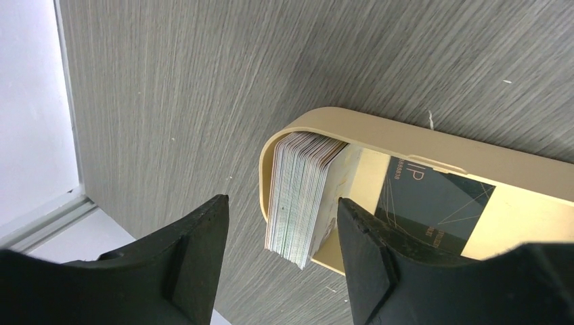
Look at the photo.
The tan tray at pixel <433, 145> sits 14.2cm from the camera.
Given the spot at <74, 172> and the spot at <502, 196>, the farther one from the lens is the spot at <74, 172>.
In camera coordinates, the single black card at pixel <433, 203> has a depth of 18.1cm.
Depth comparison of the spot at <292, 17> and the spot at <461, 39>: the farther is the spot at <292, 17>.
